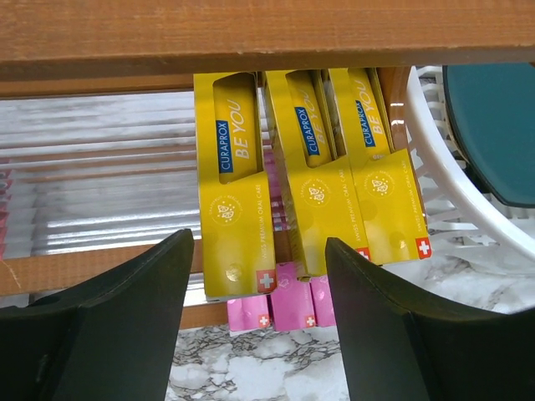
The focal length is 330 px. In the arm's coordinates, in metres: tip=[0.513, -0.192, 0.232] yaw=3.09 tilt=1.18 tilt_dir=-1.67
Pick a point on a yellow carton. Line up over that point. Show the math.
Yellow carton: at (236, 225)
Where the gripper would land: (253, 250)
Error right in the picture ≈ -0.009 m
Error up in the picture ≈ 0.013 m
Picture right, in the arm's axes = (cos(yaw), sin(yaw)) = (cos(3.09), sin(3.09)) = (-0.999, 0.052)
Picture up, in the arm's axes = (-sin(yaw), cos(yaw)) = (-0.052, -0.999)
Move = error right × picture right + error up × picture up = -0.009 × (-0.999, 0.052) + 0.013 × (-0.052, -0.999) = (0.008, -0.013) m
New position = tip + move = (0.513, -0.192) + (0.008, -0.013) = (0.521, -0.205) m
Distance to move = √(0.008² + (-0.013)²) = 0.015 m
Lined up to begin with (within 0.02 m)? 0.015 < 0.02, so yes
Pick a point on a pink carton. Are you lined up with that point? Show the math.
Pink carton: at (292, 305)
Where the gripper would land: (253, 250)
Error right in the picture ≈ 0.045 m
Error up in the picture ≈ -0.025 m
Picture right, in the arm's axes = (cos(yaw), sin(yaw)) = (cos(3.09), sin(3.09)) = (-0.999, 0.052)
Picture up, in the arm's axes = (-sin(yaw), cos(yaw)) = (-0.052, -0.999)
Move = error right × picture right + error up × picture up = 0.045 × (-0.999, 0.052) + (-0.025) × (-0.052, -0.999) = (-0.044, 0.027) m
New position = tip + move = (0.513, -0.192) + (-0.044, 0.027) = (0.469, -0.165) m
Distance to move = √((-0.044)² + 0.027²) = 0.052 m
Lined up (within 0.02 m)? 0.052 ≥ 0.02, so no
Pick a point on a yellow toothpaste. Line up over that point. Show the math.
Yellow toothpaste: at (235, 91)
Where the gripper would land: (253, 250)
Error right in the picture ≈ -0.013 m
Error up in the picture ≈ 0.091 m
Picture right, in the arm's axes = (cos(yaw), sin(yaw)) = (cos(3.09), sin(3.09)) = (-0.999, 0.052)
Picture up, in the arm's axes = (-sin(yaw), cos(yaw)) = (-0.052, -0.999)
Move = error right × picture right + error up × picture up = -0.013 × (-0.999, 0.052) + 0.091 × (-0.052, -0.999) = (0.008, -0.092) m
New position = tip + move = (0.513, -0.192) + (0.008, -0.092) = (0.521, -0.284) m
Distance to move = √(0.008² + (-0.092)²) = 0.092 m
Lined up to begin with (within 0.02 m)? 0.092 ≥ 0.02, so no
